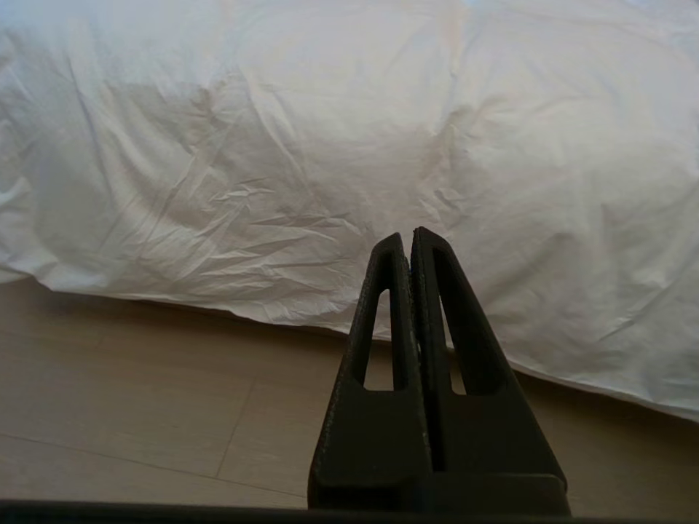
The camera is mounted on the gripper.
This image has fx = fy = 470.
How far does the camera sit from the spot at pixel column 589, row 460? The depth is 84cm.
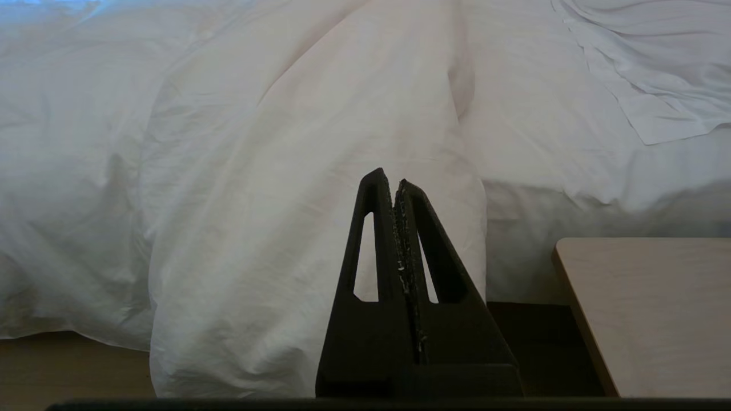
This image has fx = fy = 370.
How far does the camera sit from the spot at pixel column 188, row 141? The depth is 39cm.
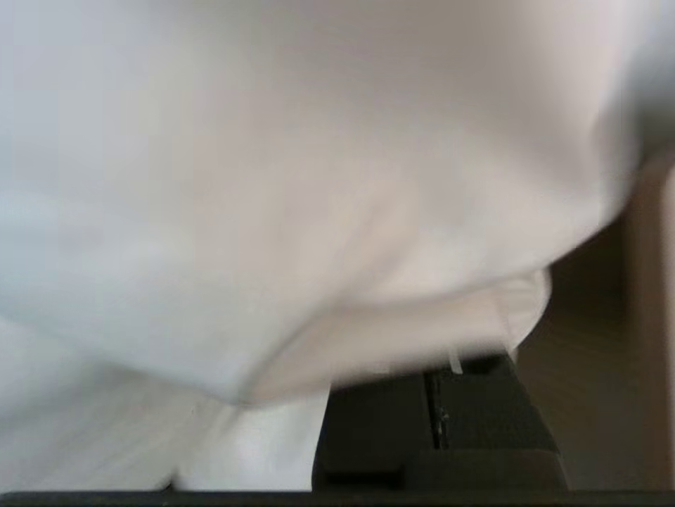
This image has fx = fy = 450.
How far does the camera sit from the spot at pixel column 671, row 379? The depth is 15cm.
